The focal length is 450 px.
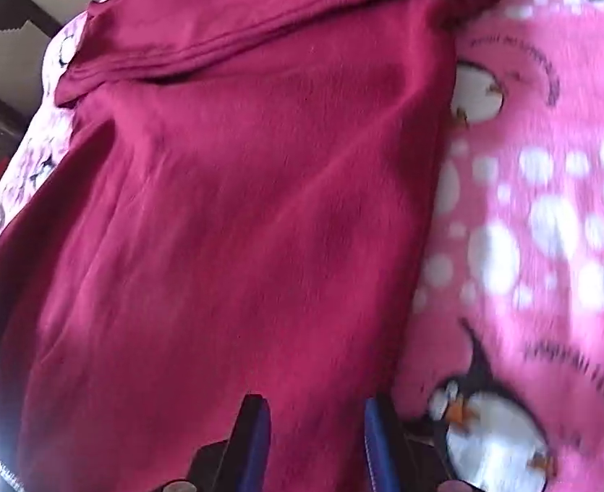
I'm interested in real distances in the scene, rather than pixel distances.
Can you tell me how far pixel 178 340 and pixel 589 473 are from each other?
171 mm

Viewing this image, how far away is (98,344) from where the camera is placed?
0.225 meters

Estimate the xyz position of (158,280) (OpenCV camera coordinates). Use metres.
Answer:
(-0.073, 0.016, 0.217)

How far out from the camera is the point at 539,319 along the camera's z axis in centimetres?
12.1

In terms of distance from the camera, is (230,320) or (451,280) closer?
(451,280)

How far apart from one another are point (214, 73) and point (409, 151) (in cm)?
17.6

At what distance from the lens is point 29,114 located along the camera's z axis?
214.8 centimetres

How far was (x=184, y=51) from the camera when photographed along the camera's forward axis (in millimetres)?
289

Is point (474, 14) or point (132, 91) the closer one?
point (474, 14)

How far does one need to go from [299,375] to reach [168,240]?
0.115 meters

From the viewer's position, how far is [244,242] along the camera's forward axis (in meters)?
0.192

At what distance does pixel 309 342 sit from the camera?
149mm

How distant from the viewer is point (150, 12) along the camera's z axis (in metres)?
0.333

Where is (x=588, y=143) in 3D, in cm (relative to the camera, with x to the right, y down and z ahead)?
(10.2, -4.0, 13.4)

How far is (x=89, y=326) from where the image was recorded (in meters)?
0.237

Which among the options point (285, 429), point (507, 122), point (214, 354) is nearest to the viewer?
point (285, 429)

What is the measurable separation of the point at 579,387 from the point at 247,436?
0.093 m

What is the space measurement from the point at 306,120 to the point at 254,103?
0.127 ft

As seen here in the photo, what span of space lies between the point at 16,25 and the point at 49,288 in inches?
70.62

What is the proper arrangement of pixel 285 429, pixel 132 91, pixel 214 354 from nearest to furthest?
pixel 285 429, pixel 214 354, pixel 132 91

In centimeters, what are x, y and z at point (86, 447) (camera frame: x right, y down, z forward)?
(-11.7, 10.4, 20.1)

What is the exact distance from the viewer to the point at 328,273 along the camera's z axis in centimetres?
15.7

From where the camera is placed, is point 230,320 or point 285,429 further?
point 230,320
